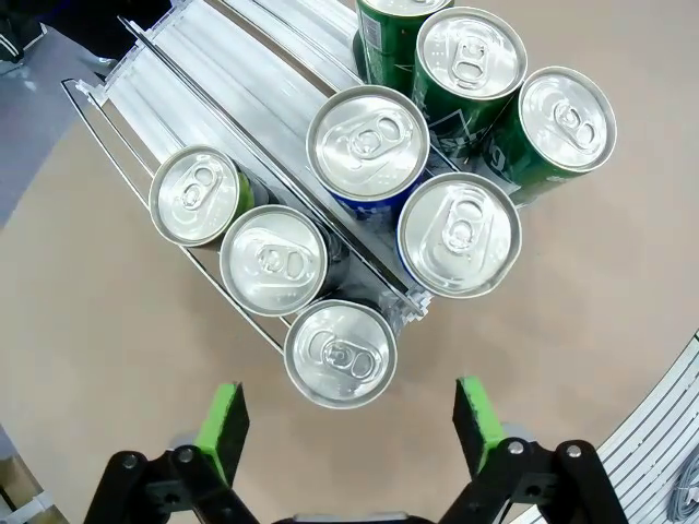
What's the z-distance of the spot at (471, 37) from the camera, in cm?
15.4 cm
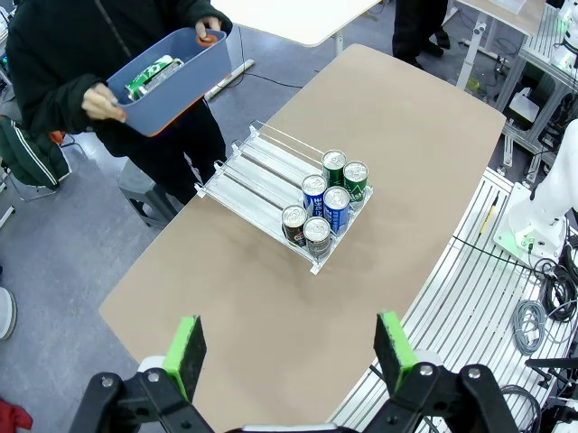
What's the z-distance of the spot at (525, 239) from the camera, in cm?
76.8 cm
